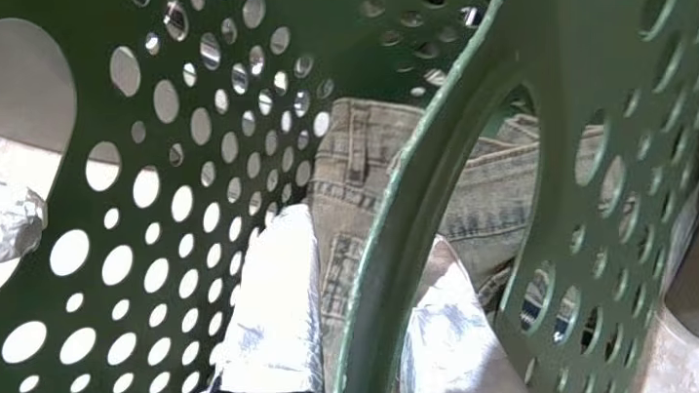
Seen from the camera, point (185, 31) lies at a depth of 11 inches.
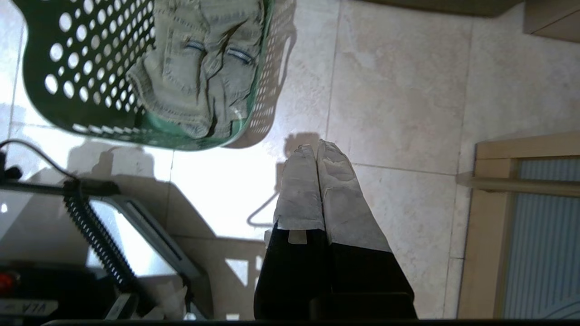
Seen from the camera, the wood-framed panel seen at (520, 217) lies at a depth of 24 inches.
